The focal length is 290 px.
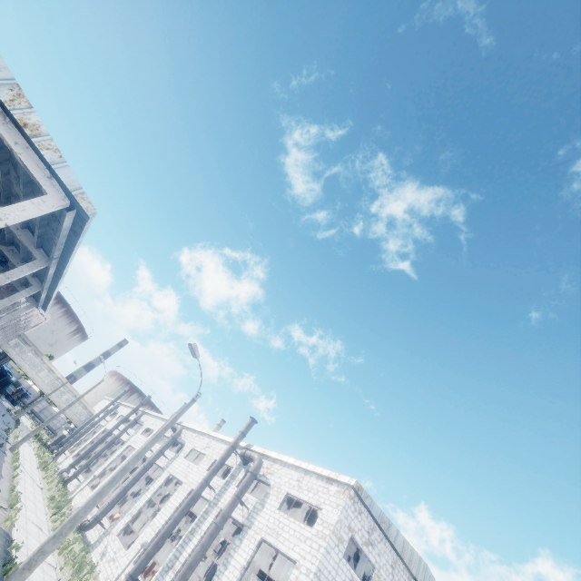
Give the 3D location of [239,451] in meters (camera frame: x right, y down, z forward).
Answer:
(-4.13, 12.97, 23.39)

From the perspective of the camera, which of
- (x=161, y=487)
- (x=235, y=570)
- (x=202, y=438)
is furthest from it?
(x=202, y=438)

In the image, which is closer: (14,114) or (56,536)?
(14,114)

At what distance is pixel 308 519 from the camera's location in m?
24.7

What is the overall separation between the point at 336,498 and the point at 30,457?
35.1 meters

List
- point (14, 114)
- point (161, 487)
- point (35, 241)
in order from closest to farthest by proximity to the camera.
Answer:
1. point (14, 114)
2. point (35, 241)
3. point (161, 487)

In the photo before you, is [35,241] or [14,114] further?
[35,241]

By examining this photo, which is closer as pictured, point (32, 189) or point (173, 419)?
point (32, 189)

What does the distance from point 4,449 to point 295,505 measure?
2555cm

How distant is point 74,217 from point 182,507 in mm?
19706

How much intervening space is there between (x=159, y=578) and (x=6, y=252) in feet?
69.8

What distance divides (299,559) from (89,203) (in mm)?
17713

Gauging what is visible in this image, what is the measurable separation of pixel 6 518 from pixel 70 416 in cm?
4740

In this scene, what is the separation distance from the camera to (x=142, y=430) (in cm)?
3697

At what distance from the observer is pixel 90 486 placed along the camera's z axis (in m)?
32.8

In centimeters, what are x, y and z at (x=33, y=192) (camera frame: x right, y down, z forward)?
(-943, -358, 1065)

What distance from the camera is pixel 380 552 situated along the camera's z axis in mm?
16453

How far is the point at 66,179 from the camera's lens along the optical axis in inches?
332

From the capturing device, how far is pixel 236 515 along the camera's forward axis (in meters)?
18.2

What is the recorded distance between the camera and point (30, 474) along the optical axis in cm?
2609

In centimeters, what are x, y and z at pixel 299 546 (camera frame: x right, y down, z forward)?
(43, 1284, 1460)

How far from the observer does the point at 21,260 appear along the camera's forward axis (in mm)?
17000

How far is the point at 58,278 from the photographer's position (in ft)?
48.8
